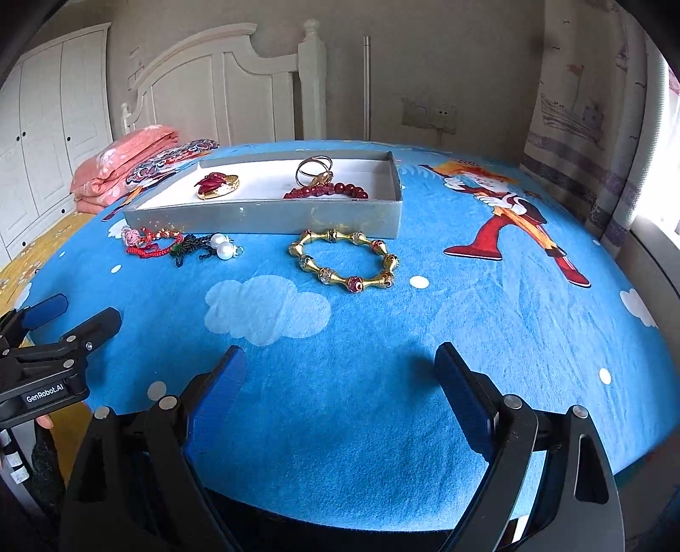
The camera sees the grey tray near (264, 219) at a depth of 20.3 cm.
The pink flower near (130, 237) lies at roughly 19.2 cm from the camera.
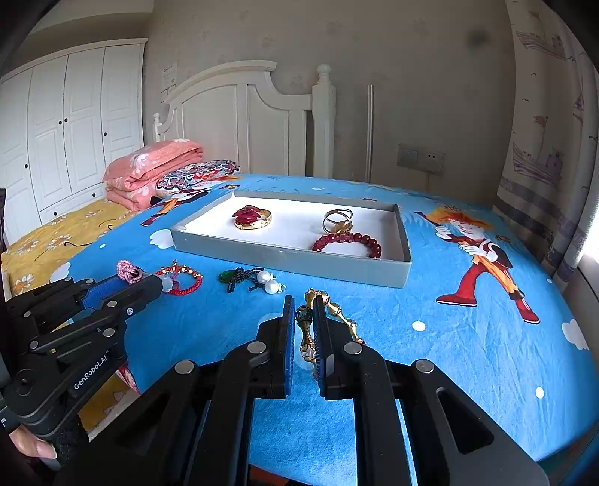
The camera sees the spot at (396, 249) at a depth of 27.2 cm.
The spot at (149, 234) lies at roughly 33.9 cm from the camera.
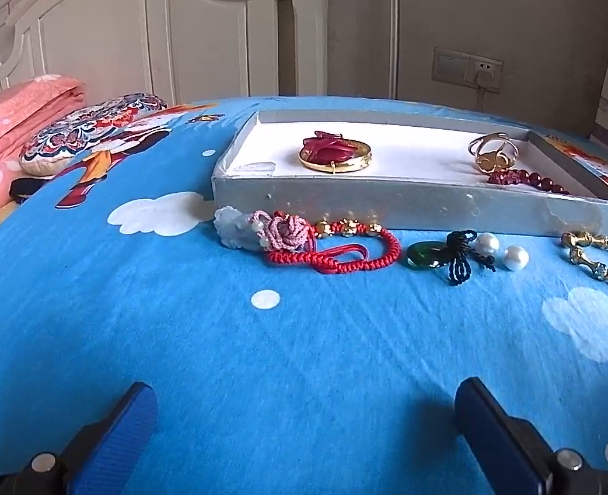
The camera sees the pink flower near (287, 232) at a depth of 17.1 cm.
The blue cartoon cloth near (277, 370) lies at roughly 12.6 cm from the camera.
